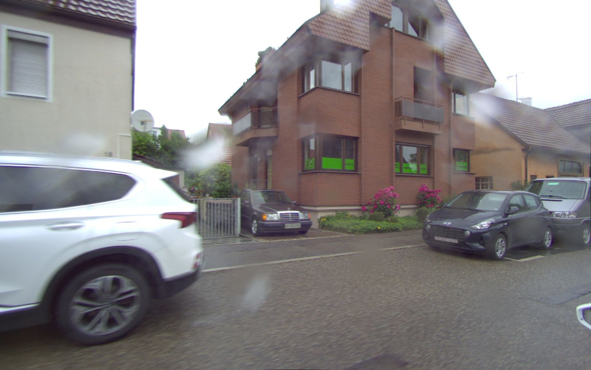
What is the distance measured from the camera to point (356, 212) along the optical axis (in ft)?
40.0

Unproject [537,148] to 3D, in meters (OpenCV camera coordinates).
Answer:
(14.92, -2.32, 18.89)

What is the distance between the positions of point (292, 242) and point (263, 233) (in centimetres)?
126

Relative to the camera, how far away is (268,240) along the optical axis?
27.6ft

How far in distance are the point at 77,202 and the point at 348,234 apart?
732cm

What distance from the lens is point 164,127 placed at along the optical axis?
23.0 meters

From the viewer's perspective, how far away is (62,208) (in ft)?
8.87

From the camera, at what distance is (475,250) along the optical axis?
21.4ft

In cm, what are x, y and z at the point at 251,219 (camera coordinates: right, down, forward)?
(-139, 94, 915)

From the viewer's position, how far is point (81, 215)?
8.94 feet

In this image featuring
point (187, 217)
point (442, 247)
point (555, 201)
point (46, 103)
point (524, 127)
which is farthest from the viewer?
point (524, 127)

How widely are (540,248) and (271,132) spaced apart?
10.6 m

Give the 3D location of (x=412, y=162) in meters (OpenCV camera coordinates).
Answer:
(5.25, -1.09, 13.82)

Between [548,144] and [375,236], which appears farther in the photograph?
[548,144]

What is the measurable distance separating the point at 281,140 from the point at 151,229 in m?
11.0

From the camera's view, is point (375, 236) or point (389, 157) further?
point (389, 157)

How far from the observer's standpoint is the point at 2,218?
2.45 m

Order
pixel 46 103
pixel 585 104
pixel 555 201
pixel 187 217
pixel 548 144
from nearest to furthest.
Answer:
pixel 187 217
pixel 46 103
pixel 555 201
pixel 548 144
pixel 585 104

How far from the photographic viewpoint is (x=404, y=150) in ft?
50.2

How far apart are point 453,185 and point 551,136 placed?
39.4 feet

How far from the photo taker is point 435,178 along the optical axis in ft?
47.0

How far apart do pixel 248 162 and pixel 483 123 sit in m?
15.3

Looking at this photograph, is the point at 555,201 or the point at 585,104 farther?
the point at 585,104
